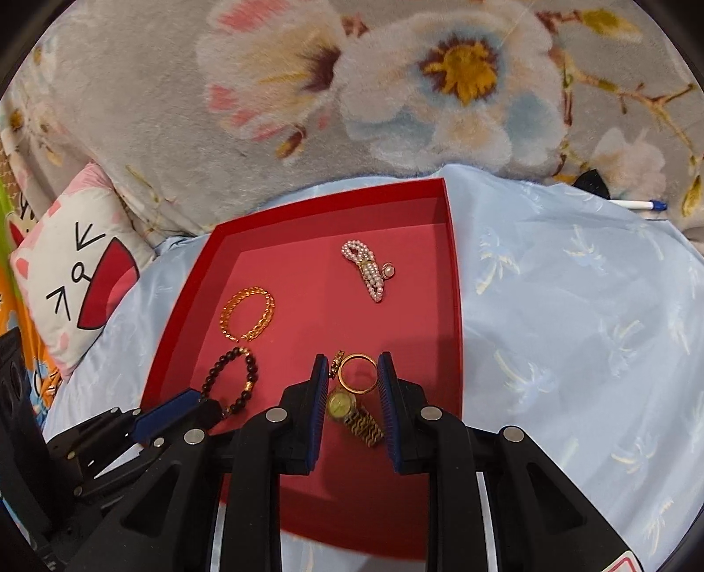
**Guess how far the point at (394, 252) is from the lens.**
22.6 cm

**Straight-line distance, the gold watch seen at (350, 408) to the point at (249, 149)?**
29.9 cm

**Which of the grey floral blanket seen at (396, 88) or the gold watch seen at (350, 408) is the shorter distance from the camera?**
the gold watch

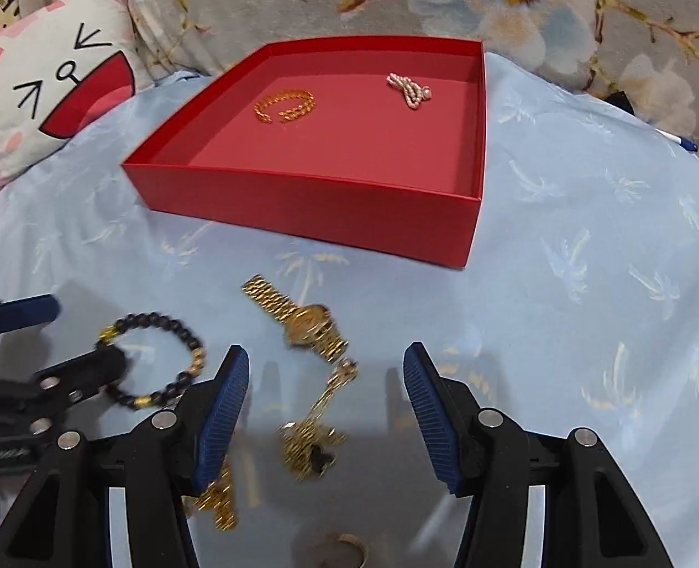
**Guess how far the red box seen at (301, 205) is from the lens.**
17.4 cm

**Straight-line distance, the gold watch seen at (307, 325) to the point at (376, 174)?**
12.5 cm

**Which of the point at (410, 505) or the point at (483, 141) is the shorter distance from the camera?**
the point at (410, 505)

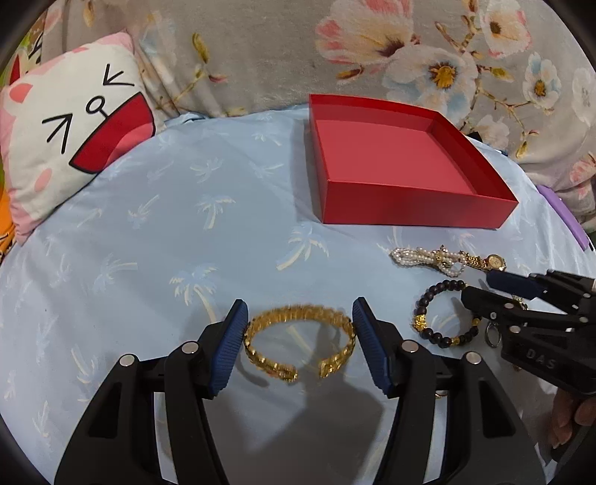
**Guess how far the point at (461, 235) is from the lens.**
20.2 cm

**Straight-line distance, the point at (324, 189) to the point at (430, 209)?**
10.2 cm

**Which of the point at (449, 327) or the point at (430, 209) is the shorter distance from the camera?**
the point at (449, 327)

